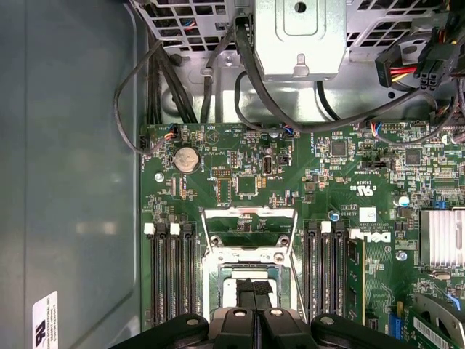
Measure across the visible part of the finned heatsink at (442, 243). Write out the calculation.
Real span ≈ 4.3 cm
Endpoints: (442, 210), (442, 267)
Apparent span = 267 − 210 = 57 px
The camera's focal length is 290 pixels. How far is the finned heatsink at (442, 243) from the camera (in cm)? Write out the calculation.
Depth = focal length × real span ÷ apparent span = 290 × 4.3 ÷ 57 = 21.9 cm
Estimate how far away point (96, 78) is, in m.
0.18
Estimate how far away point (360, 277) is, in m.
0.20
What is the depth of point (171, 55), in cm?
24.8
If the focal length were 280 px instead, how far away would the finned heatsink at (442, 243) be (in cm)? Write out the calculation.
Depth = focal length × real span ÷ apparent span = 280 × 4.3 ÷ 57 = 21.1 cm
